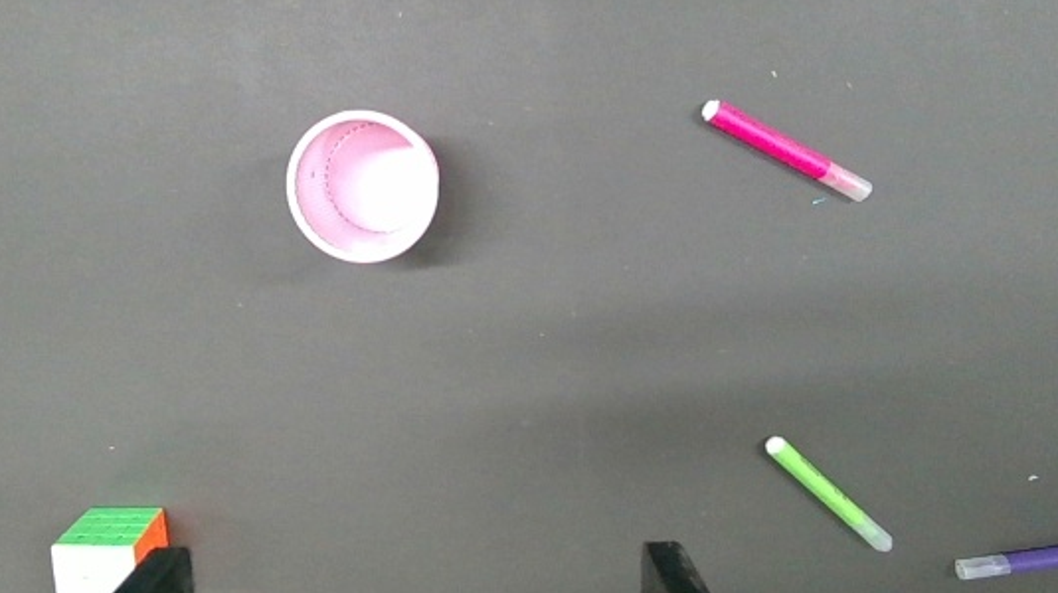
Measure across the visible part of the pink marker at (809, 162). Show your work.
Actual span ~ 13.6 cm
Opposite edges: (704, 106), (868, 194)
Span in the image = sqrt((868 - 704)**2 + (194 - 106)**2) = 186 px
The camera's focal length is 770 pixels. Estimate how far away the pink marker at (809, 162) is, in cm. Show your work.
Distance from the camera = focal length * actual span / span in the image = 770 * 13.6 / 186 = 56.3 cm
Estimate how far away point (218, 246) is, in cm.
56.3
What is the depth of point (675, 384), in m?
0.582
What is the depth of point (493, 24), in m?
0.527
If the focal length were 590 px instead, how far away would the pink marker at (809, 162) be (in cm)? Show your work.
Distance from the camera = focal length * actual span / span in the image = 590 * 13.6 / 186 = 43.1 cm
